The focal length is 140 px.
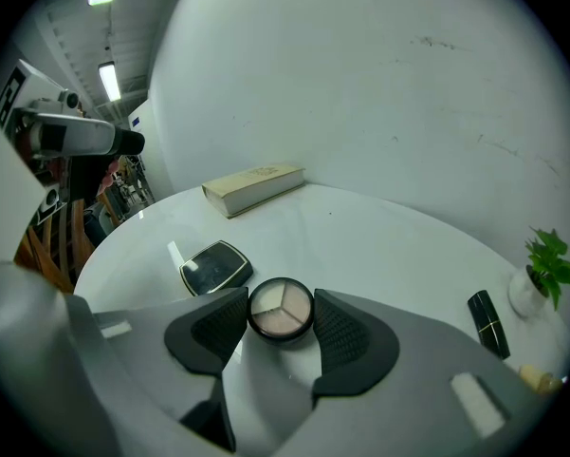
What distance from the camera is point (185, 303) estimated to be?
2.39 inches

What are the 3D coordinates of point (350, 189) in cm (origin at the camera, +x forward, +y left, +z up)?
(31.2, -15.4, 9.0)

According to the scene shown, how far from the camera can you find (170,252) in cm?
19.5

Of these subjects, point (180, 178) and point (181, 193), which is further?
point (180, 178)

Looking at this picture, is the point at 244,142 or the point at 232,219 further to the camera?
the point at 244,142

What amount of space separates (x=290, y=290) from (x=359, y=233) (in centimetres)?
14.4

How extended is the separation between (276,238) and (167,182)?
3.07 meters

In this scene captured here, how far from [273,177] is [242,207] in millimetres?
92

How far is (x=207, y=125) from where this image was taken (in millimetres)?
569

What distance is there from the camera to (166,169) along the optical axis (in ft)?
6.58

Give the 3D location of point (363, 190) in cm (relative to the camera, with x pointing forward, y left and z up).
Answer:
(29.1, -17.7, 8.4)

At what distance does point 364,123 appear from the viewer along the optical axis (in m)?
0.22

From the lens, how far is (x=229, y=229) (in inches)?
9.16

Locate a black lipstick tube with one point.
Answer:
[488,323]

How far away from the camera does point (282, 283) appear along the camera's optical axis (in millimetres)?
107

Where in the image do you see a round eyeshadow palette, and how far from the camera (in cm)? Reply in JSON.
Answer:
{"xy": [280, 311], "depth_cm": 9.6}

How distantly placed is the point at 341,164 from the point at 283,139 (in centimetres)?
18.2

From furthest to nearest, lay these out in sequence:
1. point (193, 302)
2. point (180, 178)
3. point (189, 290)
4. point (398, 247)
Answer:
point (180, 178) → point (398, 247) → point (189, 290) → point (193, 302)

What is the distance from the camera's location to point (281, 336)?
3.33 inches
